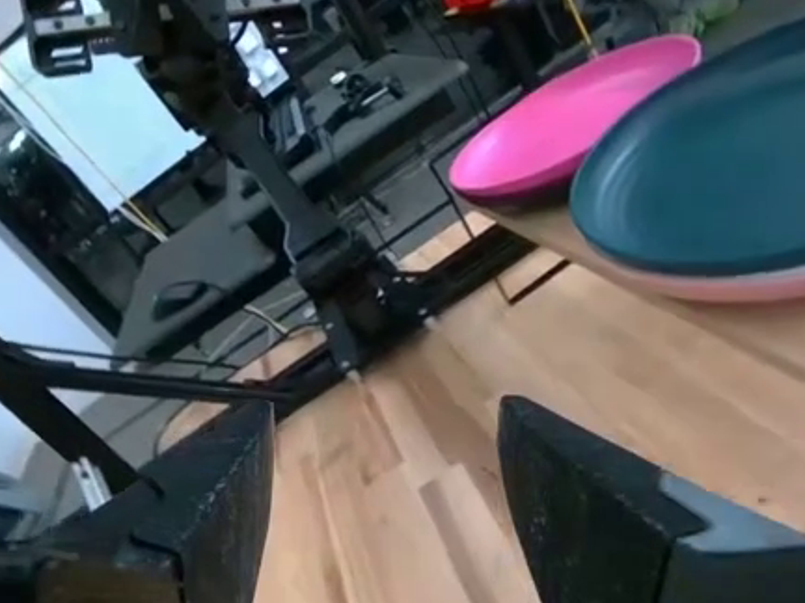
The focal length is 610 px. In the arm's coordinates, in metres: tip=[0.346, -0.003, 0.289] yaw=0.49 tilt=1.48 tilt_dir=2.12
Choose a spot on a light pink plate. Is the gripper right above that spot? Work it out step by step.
Light pink plate: at (766, 280)
Going straight down, the gripper lands: below the image
Offset right in the image ≈ 0.124 m
Offset up in the image ≈ 0.140 m
Image right, in the arm's axes = (cos(yaw), sin(yaw)) = (cos(0.49), sin(0.49)) = (0.882, 0.471)
Image up, in the arm's axes = (-sin(yaw), cos(yaw)) = (-0.471, 0.882)
Move = offset right · image right + offset up · image up = 0.124 · (0.882, 0.471) + 0.140 · (-0.471, 0.882) = (0.043, 0.182) m
Target = tip + move = (0.346, -0.003) + (0.043, 0.182) = (0.389, 0.179) m
Distance to move = √(0.043² + 0.182²) = 0.187 m
Lined up (within 0.02 m)? 0.187 ≥ 0.02, so no
